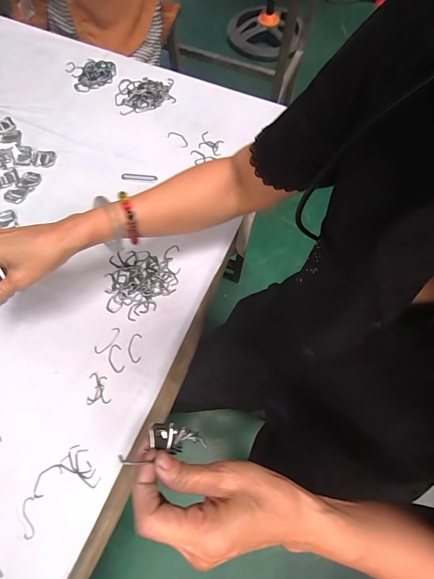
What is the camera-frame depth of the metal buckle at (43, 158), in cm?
53.5
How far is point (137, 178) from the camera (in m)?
0.524
